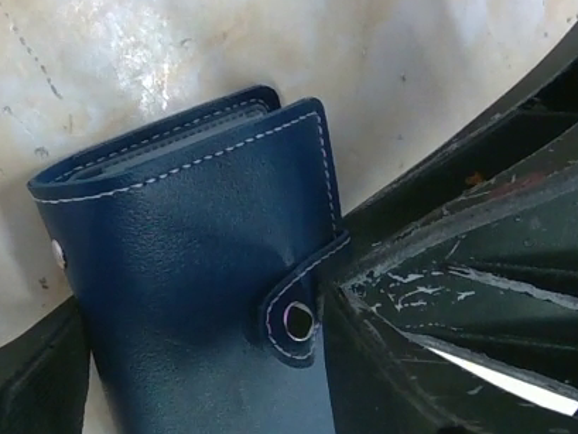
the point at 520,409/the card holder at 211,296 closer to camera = the point at 520,409
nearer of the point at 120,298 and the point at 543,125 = the point at 120,298
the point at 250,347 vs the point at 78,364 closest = the point at 78,364
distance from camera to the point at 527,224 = 13.5 cm
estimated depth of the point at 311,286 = 15.4 cm
